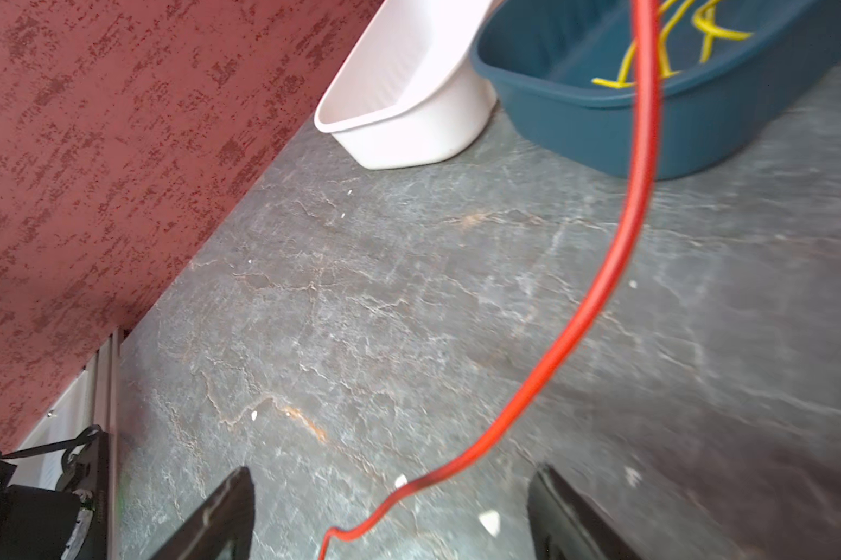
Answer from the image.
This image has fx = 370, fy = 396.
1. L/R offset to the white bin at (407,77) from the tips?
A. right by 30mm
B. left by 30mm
A
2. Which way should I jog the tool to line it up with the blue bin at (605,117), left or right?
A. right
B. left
A
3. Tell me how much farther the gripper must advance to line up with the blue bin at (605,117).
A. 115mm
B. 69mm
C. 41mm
A
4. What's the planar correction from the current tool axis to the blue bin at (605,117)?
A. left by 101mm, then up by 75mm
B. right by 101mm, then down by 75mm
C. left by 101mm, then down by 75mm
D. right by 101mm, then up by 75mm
D
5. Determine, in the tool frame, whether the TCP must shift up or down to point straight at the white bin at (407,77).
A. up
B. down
A
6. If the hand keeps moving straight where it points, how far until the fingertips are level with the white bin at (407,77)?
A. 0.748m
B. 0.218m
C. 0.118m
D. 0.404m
D
